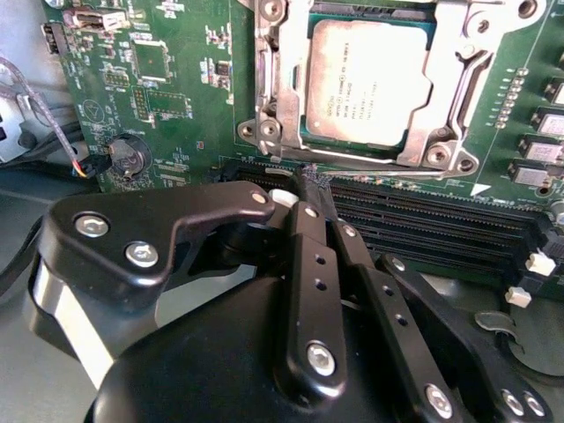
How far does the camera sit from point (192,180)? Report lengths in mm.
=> 186 mm.
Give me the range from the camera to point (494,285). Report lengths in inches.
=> 6.7 in.
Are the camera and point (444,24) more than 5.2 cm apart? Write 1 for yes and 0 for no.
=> 1
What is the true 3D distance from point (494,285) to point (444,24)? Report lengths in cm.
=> 12.4 cm.
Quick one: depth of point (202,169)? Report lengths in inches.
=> 7.1 in.
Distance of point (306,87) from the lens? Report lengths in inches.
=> 5.3 in.
